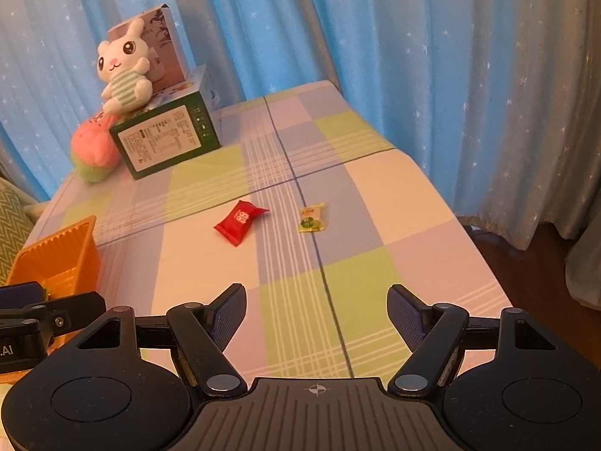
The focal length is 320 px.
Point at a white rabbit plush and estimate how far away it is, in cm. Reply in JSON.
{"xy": [123, 77], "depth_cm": 49.8}
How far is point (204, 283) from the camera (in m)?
0.369
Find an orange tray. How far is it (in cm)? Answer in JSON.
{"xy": [59, 255], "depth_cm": 41.4}
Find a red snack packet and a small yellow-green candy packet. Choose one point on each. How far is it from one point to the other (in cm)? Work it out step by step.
Red snack packet: pixel (239, 222), depth ~ 41.2 cm
Small yellow-green candy packet: pixel (311, 218), depth ~ 40.1 cm
Difference in the image plane ~ 9.4 cm
Depth difference = 41.2 - 40.1 = 1.1 cm
Total distance = sqrt(difference in the image plane**2 + depth difference**2) = sqrt(9.4**2 + 1.1**2) = 9.5 cm
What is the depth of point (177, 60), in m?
0.597
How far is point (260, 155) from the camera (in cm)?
55.3
